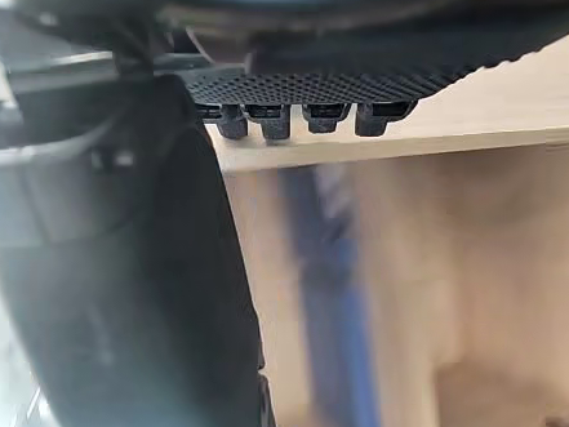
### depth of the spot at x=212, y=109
About 101 millimetres

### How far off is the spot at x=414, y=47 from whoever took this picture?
About 57 millimetres

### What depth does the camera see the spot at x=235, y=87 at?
About 75 millimetres

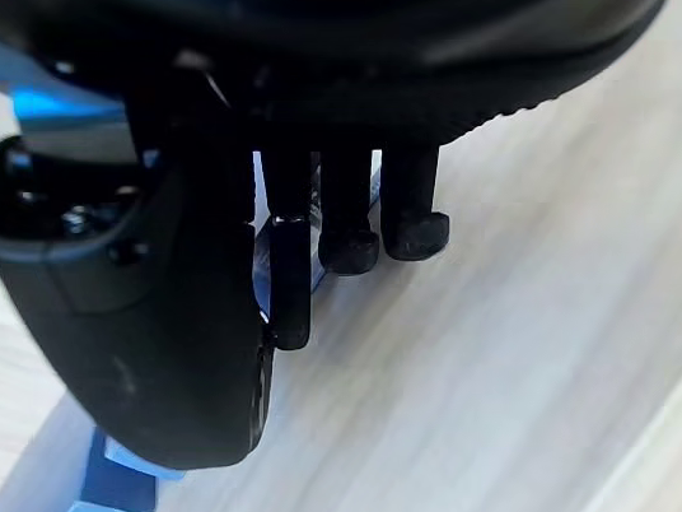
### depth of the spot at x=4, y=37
About 40 millimetres

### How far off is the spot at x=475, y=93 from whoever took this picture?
About 64 millimetres

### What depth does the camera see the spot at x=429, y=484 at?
About 114 millimetres

